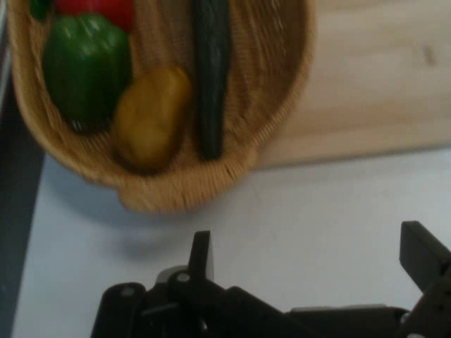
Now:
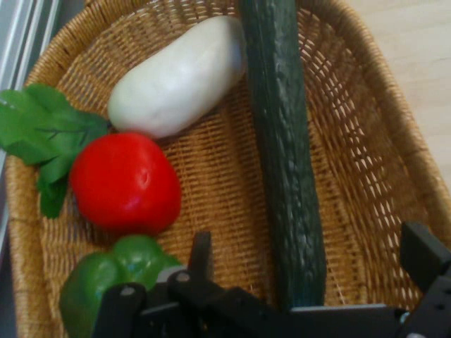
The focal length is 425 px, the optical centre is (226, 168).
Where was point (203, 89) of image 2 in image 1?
out of view
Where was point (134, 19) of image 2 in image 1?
out of view
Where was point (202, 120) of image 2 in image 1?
out of view
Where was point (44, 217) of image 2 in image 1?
[32, 18]
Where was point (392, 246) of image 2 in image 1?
[280, 40]
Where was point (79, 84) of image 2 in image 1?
out of view
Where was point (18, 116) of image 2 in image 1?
out of view
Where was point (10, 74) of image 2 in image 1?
out of view
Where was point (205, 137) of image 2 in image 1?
out of view
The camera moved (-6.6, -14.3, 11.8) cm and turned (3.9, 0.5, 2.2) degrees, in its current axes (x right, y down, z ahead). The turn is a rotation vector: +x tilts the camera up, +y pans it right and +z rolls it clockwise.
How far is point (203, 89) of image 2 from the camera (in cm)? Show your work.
Match in image 1: out of view, so can't triangulate
Depth ≈ 32.1 cm
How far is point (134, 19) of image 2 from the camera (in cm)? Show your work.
Match in image 1: out of view, so can't triangulate
Depth ≈ 35.4 cm
